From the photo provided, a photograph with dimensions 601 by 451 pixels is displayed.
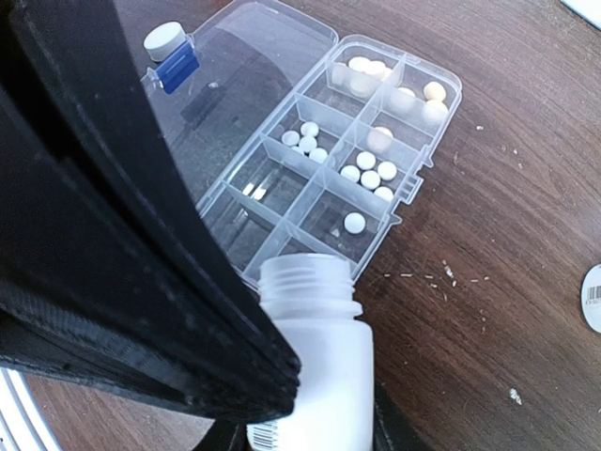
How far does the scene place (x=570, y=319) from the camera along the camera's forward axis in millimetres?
103

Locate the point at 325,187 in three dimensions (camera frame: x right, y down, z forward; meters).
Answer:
(0.009, -0.015, 0.135)

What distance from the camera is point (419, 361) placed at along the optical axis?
0.108m

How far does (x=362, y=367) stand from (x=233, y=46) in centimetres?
18.9

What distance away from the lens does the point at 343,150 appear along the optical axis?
0.434 ft

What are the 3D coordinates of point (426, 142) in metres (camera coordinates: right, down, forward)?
(0.056, -0.037, 0.137)

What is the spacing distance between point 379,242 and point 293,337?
7.1 cm

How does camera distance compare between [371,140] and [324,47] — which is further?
[324,47]

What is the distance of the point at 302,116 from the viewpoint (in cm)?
14.6

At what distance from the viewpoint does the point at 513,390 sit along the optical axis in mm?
98

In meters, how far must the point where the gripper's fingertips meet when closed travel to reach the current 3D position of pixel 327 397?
0.038

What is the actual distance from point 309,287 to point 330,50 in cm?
14.4

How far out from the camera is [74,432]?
0.358 feet

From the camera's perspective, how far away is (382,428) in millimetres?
65

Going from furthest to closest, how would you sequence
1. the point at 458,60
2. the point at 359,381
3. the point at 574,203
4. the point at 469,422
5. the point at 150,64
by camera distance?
the point at 150,64 > the point at 458,60 > the point at 574,203 > the point at 469,422 > the point at 359,381

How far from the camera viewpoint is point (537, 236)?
0.117 metres

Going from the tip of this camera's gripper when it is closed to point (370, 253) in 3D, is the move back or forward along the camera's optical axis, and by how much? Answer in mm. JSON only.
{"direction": "forward", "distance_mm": 30}

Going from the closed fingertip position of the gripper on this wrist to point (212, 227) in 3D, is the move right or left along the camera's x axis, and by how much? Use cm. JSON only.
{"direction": "left", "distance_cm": 4.2}

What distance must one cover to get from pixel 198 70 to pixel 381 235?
14.4 centimetres

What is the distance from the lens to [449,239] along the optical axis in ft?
0.401

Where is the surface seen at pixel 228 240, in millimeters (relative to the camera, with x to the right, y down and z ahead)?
(-32, 7, 133)

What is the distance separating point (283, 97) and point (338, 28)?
0.065 meters

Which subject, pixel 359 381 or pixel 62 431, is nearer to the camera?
pixel 359 381

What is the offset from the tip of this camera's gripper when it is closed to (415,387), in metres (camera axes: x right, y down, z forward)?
(0.040, 0.008, 0.013)

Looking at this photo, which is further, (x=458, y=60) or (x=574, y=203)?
(x=458, y=60)

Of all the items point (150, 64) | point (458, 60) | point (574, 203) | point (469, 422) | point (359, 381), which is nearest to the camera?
point (359, 381)

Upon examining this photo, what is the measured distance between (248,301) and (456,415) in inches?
4.17
